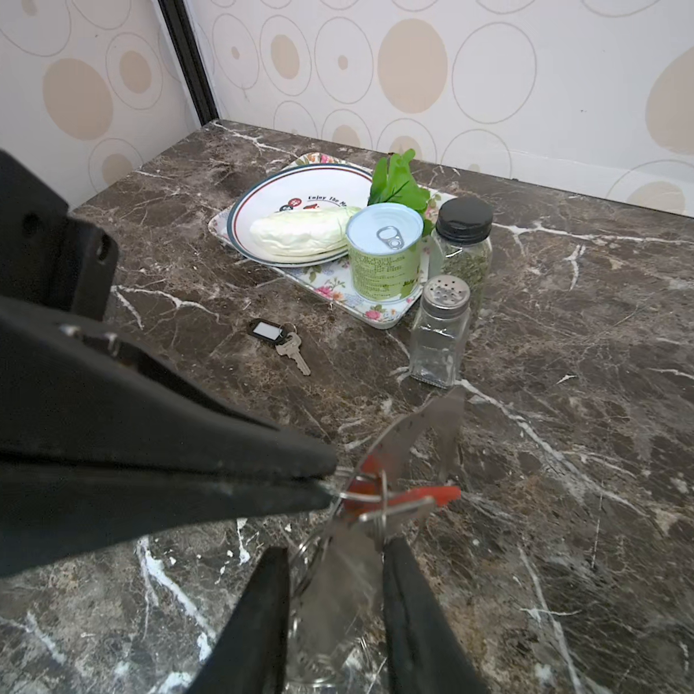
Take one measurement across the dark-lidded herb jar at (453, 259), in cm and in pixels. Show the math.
True size ≈ 4.8 cm
Opposite edges: (430, 258), (490, 261)
Size in the image = √((490 − 430)² + (261 − 258)²) = 60 px
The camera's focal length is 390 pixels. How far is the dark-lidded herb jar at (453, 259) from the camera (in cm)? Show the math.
Distance = focal length × true size ÷ size in the image = 390 × 4.8 ÷ 60 = 31.2 cm
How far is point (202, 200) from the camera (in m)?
0.576
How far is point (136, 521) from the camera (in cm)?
7.3
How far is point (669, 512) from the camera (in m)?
0.259
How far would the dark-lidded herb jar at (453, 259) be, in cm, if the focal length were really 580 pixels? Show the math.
Distance = focal length × true size ÷ size in the image = 580 × 4.8 ÷ 60 = 46.4 cm
